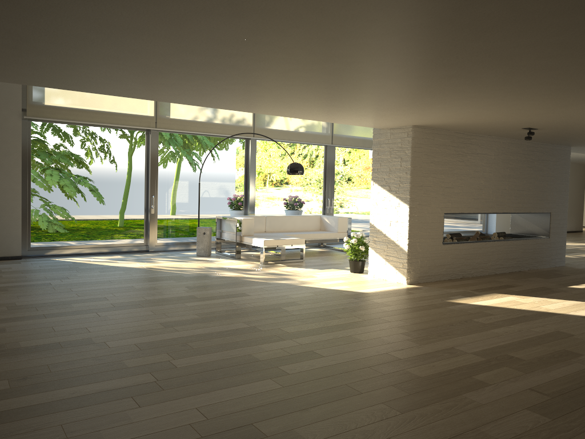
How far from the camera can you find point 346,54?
3.04 meters

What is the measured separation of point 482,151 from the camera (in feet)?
22.8

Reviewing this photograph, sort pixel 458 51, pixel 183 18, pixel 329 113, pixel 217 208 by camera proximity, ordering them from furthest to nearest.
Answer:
pixel 217 208 > pixel 329 113 > pixel 458 51 > pixel 183 18

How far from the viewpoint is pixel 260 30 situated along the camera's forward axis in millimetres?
2631

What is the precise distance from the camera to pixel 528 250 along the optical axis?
7.71 meters

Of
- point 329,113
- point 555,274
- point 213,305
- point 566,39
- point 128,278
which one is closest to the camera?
point 566,39

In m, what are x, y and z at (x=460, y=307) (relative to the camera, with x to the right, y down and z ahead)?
(1.69, 0.95, 5.09)

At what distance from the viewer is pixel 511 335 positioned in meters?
4.11

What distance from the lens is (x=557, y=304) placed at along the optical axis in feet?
17.5

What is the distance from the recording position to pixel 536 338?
403 centimetres

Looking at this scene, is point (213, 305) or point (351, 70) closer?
point (351, 70)

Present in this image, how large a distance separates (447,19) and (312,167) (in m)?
8.03

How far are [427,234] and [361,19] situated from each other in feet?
14.4

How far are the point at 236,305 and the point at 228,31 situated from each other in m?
2.91

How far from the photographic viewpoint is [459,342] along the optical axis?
12.7ft

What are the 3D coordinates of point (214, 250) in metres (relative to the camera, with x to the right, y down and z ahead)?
(-1.41, 0.67, 9.19)

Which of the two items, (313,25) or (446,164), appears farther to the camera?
(446,164)

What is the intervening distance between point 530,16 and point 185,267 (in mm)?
5732

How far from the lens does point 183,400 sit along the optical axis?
268 cm

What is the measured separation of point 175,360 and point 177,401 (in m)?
0.65

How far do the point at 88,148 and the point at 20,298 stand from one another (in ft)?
12.2

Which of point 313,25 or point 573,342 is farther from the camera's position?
point 573,342

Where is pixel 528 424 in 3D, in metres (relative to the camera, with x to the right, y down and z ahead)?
(1.17, 1.05, 2.51)
